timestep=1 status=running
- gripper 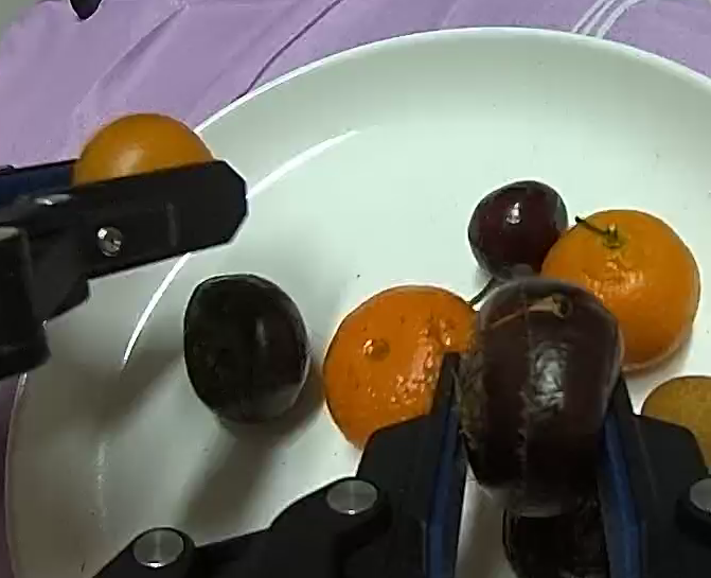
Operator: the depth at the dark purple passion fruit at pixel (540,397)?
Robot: I'd say 9.0cm.
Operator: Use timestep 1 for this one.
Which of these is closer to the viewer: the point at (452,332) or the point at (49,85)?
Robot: The point at (452,332) is nearer the lens.
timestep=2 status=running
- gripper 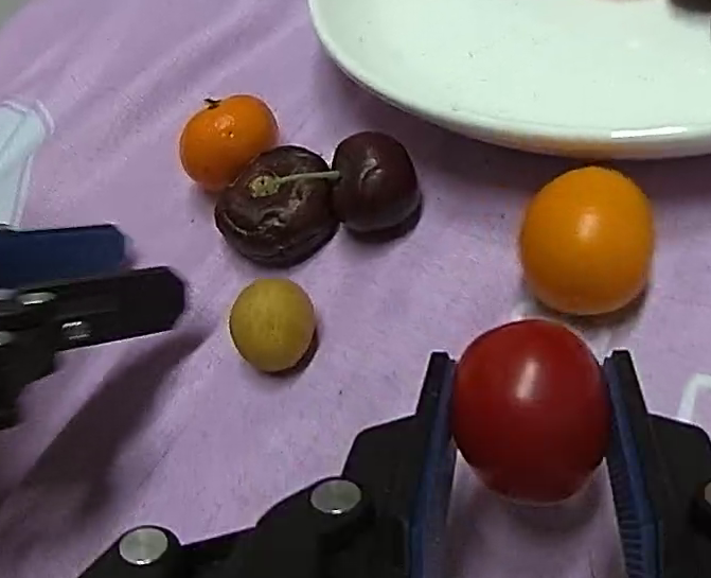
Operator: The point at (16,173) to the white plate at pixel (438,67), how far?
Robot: The distance is about 21.6cm.
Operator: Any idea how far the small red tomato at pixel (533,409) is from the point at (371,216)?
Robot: It's about 10.7cm.
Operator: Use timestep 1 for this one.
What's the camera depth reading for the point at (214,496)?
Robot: Estimated at 18.9cm.
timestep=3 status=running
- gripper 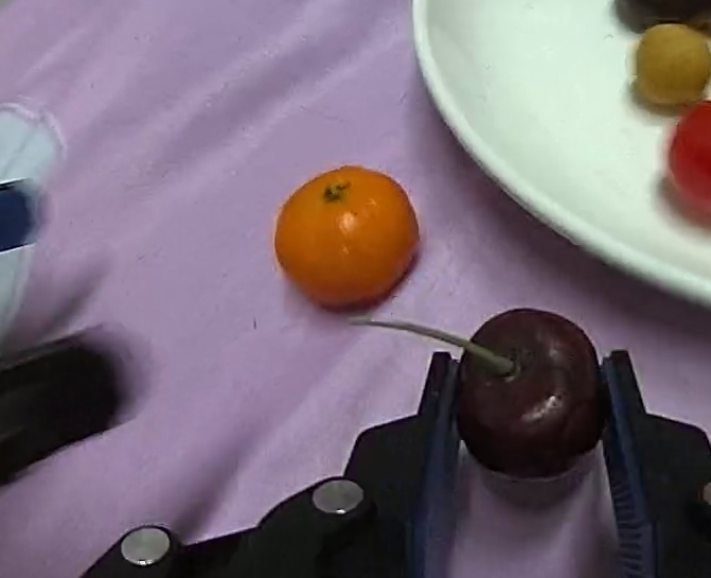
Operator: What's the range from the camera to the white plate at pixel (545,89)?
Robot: Somewhere near 19.0cm.
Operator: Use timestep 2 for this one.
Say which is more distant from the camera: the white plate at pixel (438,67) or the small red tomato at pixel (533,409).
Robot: The farther one is the white plate.
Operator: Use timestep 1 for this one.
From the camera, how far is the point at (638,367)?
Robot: 14.7cm from the camera.
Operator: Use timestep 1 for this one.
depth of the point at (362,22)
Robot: Around 29.2cm.
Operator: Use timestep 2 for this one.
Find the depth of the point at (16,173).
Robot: About 29.6cm.
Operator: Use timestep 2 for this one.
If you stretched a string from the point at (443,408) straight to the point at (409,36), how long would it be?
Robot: Approximately 18.9cm.
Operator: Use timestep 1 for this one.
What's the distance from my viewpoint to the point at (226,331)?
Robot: Roughly 17.4cm from the viewpoint.
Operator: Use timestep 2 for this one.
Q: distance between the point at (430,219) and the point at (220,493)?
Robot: The distance is about 10.5cm.
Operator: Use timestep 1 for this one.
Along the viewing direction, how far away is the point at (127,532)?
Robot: Estimated at 18.8cm.
